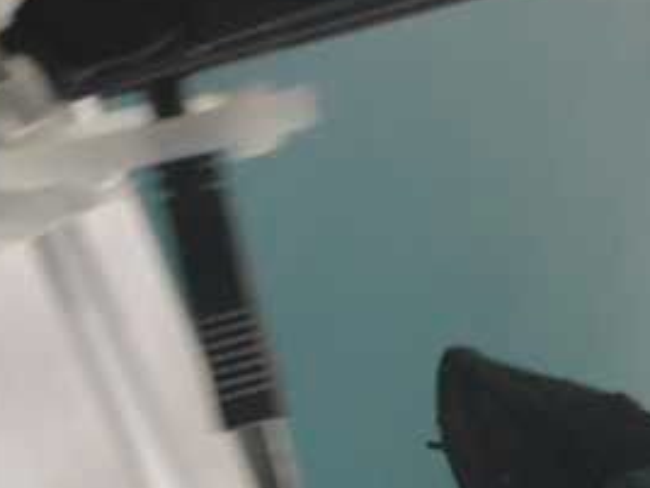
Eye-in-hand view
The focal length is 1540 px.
I need the actual distance from the surface at [311, 377] to the surface at [134, 217], not the on-screen one. Answer in inches. Return JSON.
=> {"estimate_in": 2.5}
I need the actual distance from the surface at [423, 270] to the surface at [580, 117], not the on-screen one. Answer in inches. Return JSON.
=> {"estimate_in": 2.3}
I need the actual distance from the surface at [161, 319] to the surface at [221, 117], not the on-screen one. Answer in inches. Return JSON.
=> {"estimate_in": 2.2}
Distance of the surface at [311, 377] from the lens (inches)? Return JSON.
=> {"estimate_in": 10.5}
Which of the surface at [161, 319] and the surface at [221, 117] is the camera farther from? Return JSON.
=> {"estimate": "surface at [161, 319]"}
What distance separates the surface at [134, 217] from the camera (inches)? Return JSON.
=> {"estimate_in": 8.4}
what is distance of the surface at [321, 258] to the camera
Answer in inches. Return JSON.
=> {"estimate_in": 10.6}
Tell me how far into the scene the surface at [423, 270] sits, measured from the camera. Answer in inches. Return JSON.
=> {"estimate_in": 11.3}
